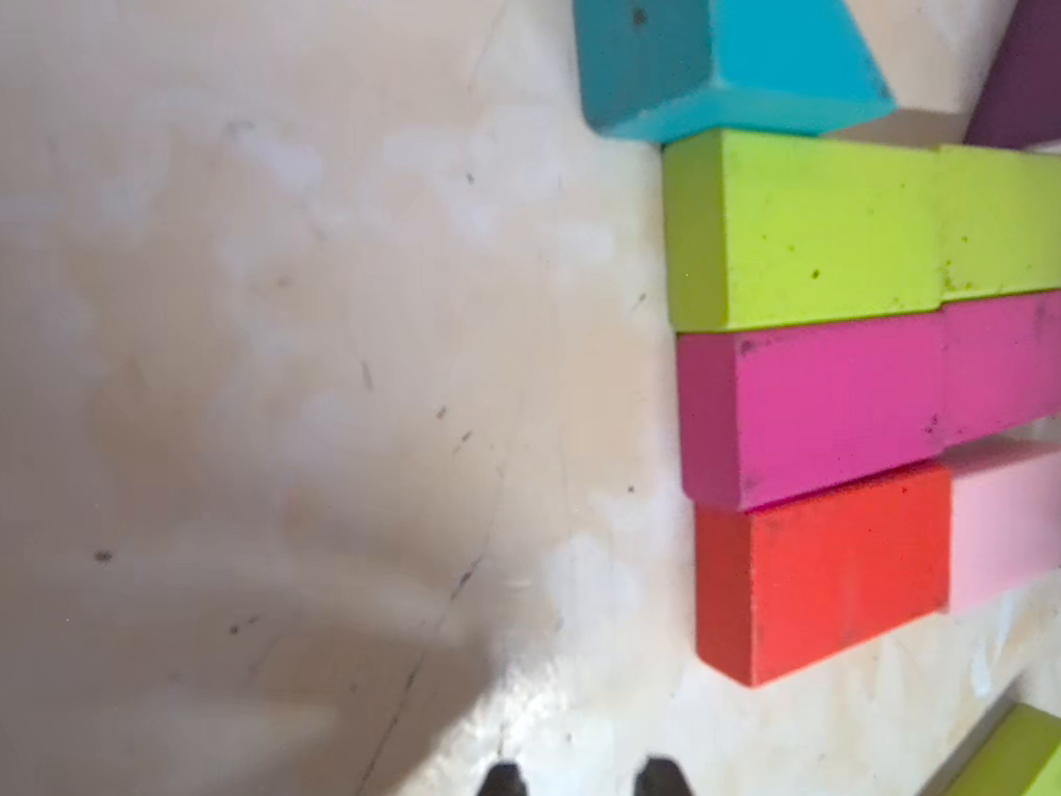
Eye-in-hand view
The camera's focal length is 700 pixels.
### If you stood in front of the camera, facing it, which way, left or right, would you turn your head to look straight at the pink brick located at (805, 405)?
left

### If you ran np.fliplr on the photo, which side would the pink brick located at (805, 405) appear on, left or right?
left

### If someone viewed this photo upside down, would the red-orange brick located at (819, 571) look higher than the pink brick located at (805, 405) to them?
yes

